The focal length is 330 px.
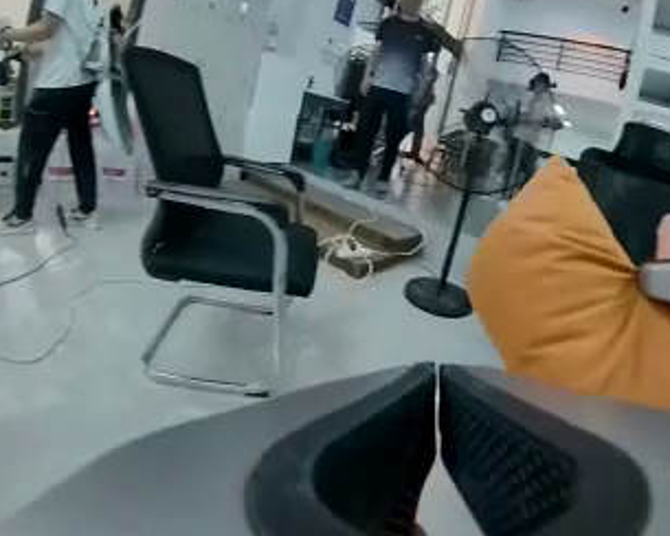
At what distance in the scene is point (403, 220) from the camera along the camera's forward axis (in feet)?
8.158

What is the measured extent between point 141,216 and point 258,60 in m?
1.667

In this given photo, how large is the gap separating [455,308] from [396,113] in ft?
6.010

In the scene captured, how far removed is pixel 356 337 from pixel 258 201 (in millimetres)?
881

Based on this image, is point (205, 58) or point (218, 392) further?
point (205, 58)

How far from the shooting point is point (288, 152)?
3.341 m

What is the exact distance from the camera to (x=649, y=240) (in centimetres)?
79.6

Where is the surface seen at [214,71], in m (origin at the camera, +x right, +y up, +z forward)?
(-1.092, 1.563, 2.516)

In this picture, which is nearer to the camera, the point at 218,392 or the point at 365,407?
the point at 365,407

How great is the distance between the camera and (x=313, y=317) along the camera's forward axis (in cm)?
160.3

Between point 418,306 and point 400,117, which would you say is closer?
point 418,306

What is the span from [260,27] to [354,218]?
1.949 metres

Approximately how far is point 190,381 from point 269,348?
13.35 inches

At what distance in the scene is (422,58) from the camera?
2394 millimetres

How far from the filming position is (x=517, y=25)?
5424mm

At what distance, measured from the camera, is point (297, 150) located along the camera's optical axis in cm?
358.2

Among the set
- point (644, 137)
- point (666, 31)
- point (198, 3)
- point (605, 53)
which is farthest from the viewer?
point (605, 53)

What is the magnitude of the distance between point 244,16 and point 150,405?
2878 mm

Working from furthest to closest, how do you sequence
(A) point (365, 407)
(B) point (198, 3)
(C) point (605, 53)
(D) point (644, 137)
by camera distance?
(C) point (605, 53) → (B) point (198, 3) → (D) point (644, 137) → (A) point (365, 407)

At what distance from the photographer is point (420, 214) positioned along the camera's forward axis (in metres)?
2.450

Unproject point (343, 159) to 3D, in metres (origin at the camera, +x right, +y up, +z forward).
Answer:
(0.070, 1.303, 3.917)

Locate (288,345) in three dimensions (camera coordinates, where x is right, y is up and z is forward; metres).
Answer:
(-0.190, -0.316, 1.407)

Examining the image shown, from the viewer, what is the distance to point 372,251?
207.3cm
